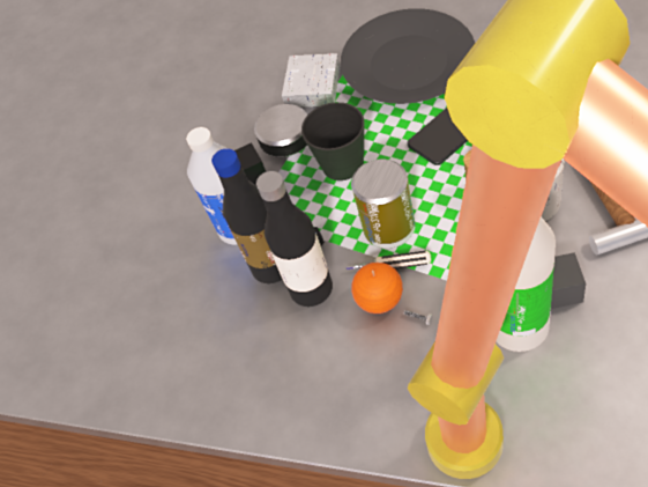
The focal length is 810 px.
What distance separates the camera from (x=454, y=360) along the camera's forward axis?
0.697 metres

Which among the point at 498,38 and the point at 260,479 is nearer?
the point at 498,38

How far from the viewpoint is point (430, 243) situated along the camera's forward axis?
110.8 centimetres

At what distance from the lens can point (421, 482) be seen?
0.930m

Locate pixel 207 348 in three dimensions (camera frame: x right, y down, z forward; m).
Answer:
(-0.153, 0.138, 1.083)

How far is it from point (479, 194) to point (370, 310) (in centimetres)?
56.9

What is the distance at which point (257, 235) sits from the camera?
1.030 meters

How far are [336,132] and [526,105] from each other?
2.773ft

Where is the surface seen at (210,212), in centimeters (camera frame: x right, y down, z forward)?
(-15.3, -4.3, 111.6)

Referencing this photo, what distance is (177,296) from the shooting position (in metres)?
1.139

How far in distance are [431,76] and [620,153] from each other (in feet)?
3.068

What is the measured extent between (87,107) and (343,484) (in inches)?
37.78

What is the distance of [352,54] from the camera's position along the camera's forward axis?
132.7 centimetres

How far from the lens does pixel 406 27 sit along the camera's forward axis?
1.350 metres

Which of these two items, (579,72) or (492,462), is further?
(492,462)

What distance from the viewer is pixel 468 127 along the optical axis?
1.357 feet

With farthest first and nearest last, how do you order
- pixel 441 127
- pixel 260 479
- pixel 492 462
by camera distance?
pixel 260 479
pixel 441 127
pixel 492 462

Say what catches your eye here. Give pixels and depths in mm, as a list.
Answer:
- plate (404, 56): 1319 mm
- can (384, 203): 1028 mm
- cup (335, 133): 1211 mm
- box (311, 80): 1291 mm
